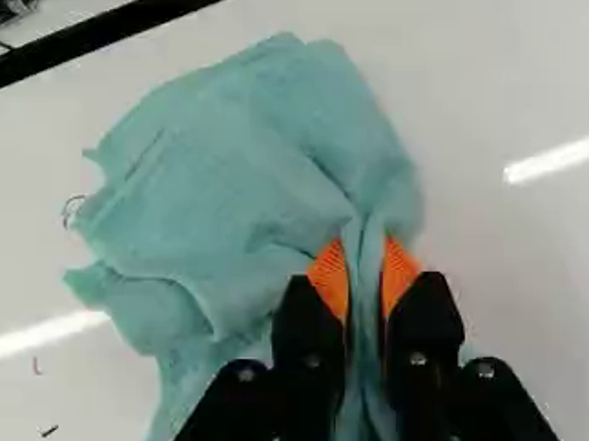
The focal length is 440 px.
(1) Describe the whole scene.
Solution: A crumpled teal cloth lies on a shiny white surface, with a black gripper with orange fingertips reaching in from the bottom and a fold of the cloth between its fingers. Bright streaks of reflected light show on the surface at the left and right. A few small bits of thread or debris lie on the left side, and a black strip runs across the top left corner.
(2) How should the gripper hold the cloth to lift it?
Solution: Pinch a fold between the fingertips.
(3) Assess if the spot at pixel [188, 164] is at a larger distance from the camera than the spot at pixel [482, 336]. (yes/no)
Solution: Yes
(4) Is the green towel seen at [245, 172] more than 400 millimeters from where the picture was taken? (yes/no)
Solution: No
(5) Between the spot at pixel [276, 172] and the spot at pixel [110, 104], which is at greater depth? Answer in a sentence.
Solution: That would be the spot at pixel [110, 104].
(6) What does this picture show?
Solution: A black gripper with orange tips is pinching a crumpled blue-green cloth on a glossy white surface.
